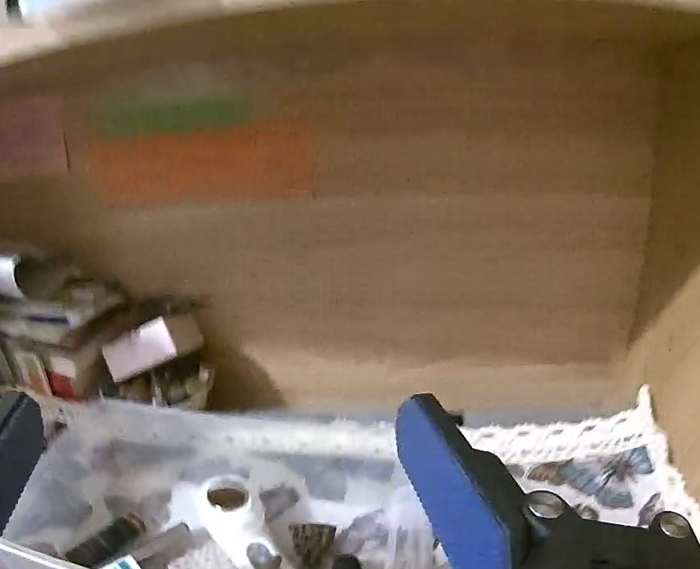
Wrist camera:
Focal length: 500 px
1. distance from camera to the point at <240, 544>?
~29.4 cm
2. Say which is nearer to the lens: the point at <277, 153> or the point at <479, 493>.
The point at <479, 493>
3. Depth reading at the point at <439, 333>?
~46.8 cm
